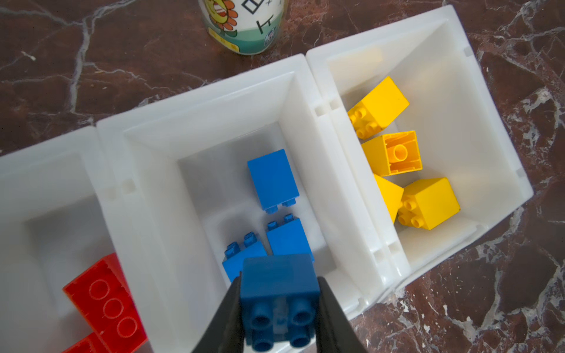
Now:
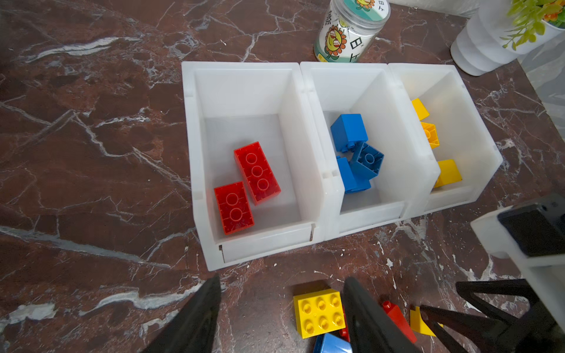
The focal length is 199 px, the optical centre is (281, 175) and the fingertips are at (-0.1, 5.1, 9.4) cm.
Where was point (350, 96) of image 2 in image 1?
[262, 116]
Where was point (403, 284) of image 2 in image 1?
out of view
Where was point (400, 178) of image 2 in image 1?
[352, 263]
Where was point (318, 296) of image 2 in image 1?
out of view
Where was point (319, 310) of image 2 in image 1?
out of view
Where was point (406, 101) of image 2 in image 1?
[346, 132]
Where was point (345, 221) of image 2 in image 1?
out of view
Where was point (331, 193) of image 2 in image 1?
out of view
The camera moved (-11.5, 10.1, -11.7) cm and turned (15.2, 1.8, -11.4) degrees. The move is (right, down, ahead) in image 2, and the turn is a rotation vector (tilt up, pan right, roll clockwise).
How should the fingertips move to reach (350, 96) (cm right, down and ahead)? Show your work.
Match in image 1: (262, 116)
Lens distortion: small
With the camera's turn undone = (262, 116) rotated by (-15.2, -1.8, 11.4) degrees = (263, 167)
Disparity in x = 263 − 350 = -87 px
Pixels from centre = 263 − 281 = -18 px
Depth = (focal length × move right − pixels from centre × move ahead) / disparity = (199 × (-11.5) − (-18) × (-11.7)) / (-87) = (-2288.5 − 210.6) / (-87) = -2499.1 / (-87) = 28.7 cm
Right of the camera ≈ 10.0 cm
Down from the camera ≈ -10.7 cm
From the fingertips = (right, down, depth) − fingertips = (10.0, -10.7, 28.7) − (-0.1, 5.1, 9.4) = (10.1, -15.8, 19.3) cm
If I closed now, would that point be between the fingertips? no
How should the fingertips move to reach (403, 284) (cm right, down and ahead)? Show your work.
Match in image 1: out of view, so can't triangulate
Depth ≈ 25.5 cm
Right of the camera ≈ 15.6 cm
Down from the camera ≈ 13.1 cm
From the fingertips = (right, down, depth) − fingertips = (15.6, 13.1, 25.5) − (-0.1, 5.1, 9.4) = (15.7, 8.0, 16.1) cm
If I closed now, would that point be between the fingertips? no
